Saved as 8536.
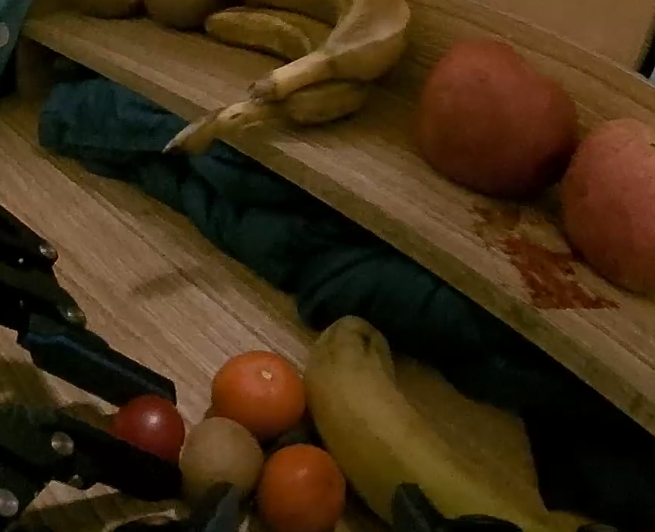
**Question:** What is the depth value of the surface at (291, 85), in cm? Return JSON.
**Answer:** {"estimate_cm": 22.0}

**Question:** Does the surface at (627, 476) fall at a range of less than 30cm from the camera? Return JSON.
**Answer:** {"estimate": true}

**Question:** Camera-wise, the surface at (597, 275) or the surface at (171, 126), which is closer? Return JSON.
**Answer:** {"estimate": "surface at (597, 275)"}

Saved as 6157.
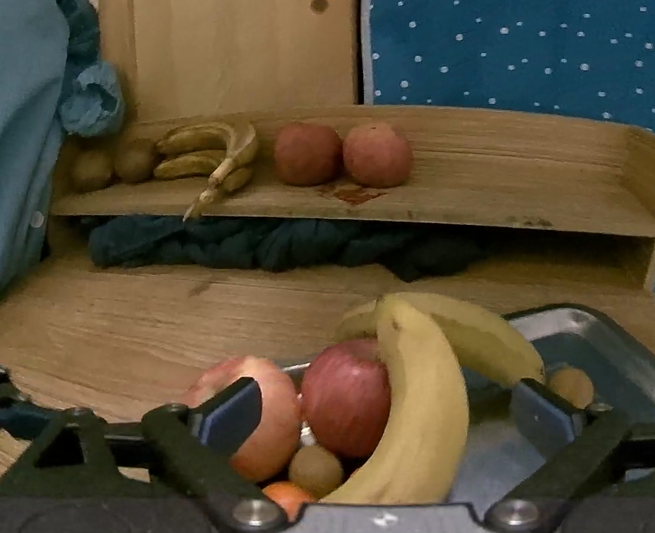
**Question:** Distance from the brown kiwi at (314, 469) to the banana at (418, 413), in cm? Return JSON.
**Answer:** {"estimate_cm": 6.2}

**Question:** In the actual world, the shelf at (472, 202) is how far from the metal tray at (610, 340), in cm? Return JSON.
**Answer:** {"estimate_cm": 16.4}

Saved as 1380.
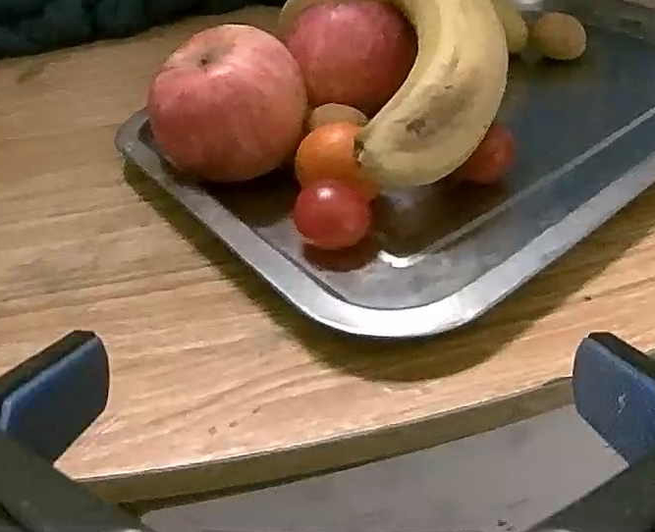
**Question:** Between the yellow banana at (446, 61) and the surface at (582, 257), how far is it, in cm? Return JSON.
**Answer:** {"estimate_cm": 8.3}

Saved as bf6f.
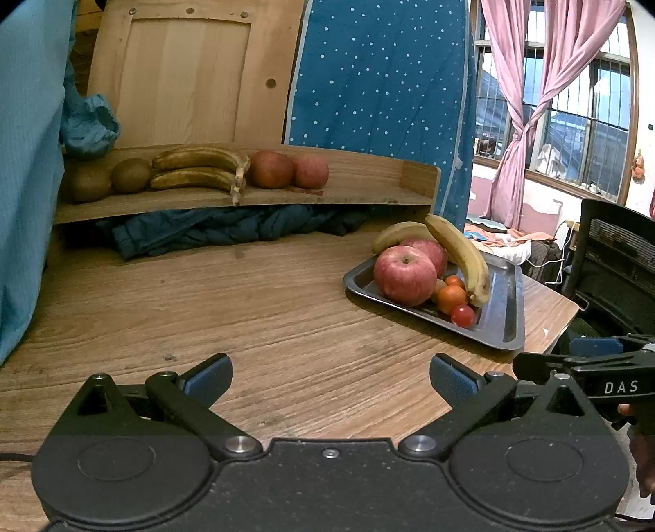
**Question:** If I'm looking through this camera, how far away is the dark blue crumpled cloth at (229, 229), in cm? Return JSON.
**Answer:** {"estimate_cm": 40.0}

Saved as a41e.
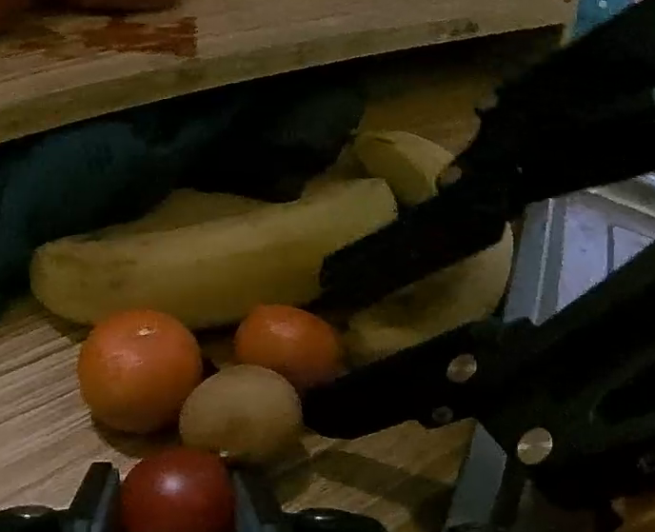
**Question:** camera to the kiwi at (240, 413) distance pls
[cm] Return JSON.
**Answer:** {"estimate_cm": 16.1}

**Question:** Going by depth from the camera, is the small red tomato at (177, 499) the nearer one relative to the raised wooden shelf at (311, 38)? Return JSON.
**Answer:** {"estimate": true}

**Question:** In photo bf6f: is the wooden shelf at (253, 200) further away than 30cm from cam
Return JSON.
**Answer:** {"estimate": true}

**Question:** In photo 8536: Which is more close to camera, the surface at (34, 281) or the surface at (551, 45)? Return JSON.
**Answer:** {"estimate": "surface at (34, 281)"}

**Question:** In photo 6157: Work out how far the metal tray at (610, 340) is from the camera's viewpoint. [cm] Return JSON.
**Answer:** {"estimate_cm": 26.5}

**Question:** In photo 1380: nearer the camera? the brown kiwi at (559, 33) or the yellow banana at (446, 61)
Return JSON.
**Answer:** {"estimate": "yellow banana"}

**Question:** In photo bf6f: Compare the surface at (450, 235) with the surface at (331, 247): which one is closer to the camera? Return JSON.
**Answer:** {"estimate": "surface at (450, 235)"}

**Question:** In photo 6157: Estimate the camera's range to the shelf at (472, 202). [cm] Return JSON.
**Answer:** {"estimate_cm": 36.4}

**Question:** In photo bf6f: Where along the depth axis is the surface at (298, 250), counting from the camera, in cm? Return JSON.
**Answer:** {"estimate_cm": 42.4}

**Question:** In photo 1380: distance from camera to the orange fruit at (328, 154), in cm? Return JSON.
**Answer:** {"estimate_cm": 25.2}

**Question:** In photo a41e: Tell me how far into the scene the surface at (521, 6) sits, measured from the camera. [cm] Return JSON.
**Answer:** {"estimate_cm": 36.2}

